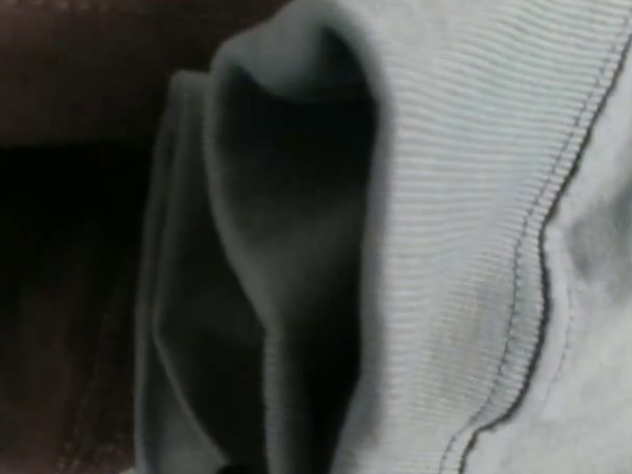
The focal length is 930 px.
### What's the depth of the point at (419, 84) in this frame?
11.2cm

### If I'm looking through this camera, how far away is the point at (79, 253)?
14.0cm

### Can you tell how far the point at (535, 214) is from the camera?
14.2cm

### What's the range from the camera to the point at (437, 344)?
13.9cm

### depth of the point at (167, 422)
13.8cm

